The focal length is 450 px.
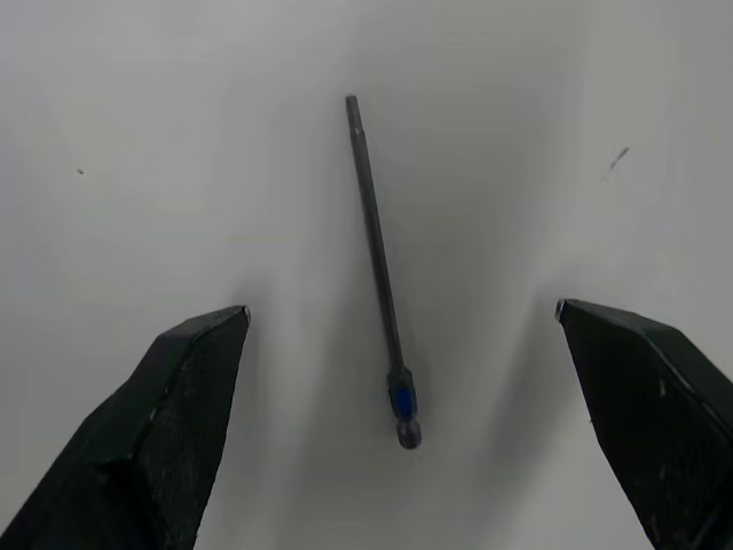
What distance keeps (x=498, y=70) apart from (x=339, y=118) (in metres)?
0.04

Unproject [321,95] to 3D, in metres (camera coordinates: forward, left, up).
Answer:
(0.100, 0.009, 0.041)

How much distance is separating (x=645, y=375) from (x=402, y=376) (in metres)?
0.05

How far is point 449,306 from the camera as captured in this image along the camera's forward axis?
0.372ft

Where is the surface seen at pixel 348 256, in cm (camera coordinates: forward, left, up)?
(10.9, 0.3, 0.5)

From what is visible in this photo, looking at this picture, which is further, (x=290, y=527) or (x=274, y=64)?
(x=290, y=527)

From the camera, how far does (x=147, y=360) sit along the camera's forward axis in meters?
0.07

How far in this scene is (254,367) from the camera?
0.12m

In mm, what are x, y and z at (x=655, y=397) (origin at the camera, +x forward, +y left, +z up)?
(68, -45, -18)

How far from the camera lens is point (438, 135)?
10.3 cm

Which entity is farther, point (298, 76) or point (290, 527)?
point (290, 527)

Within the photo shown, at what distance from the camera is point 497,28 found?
0.319 feet

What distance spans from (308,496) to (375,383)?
0.04 meters

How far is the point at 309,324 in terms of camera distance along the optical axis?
113mm

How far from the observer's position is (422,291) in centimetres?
11.2

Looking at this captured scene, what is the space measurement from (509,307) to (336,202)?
0.05m

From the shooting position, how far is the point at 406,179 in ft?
0.34

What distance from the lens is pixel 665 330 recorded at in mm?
73

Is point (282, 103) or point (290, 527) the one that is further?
point (290, 527)

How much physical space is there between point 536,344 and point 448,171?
0.05 m
